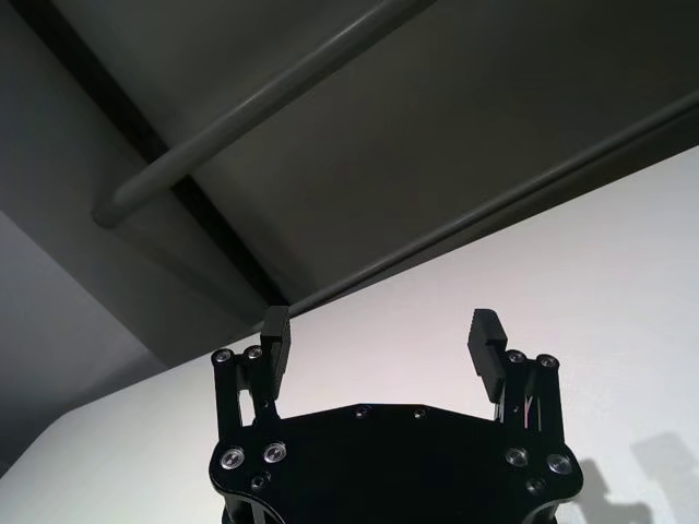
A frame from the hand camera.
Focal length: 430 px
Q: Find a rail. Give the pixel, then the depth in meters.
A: (262, 103), 0.66 m
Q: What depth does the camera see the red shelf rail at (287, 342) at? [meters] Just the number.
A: no red shelf rail visible
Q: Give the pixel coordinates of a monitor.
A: not visible
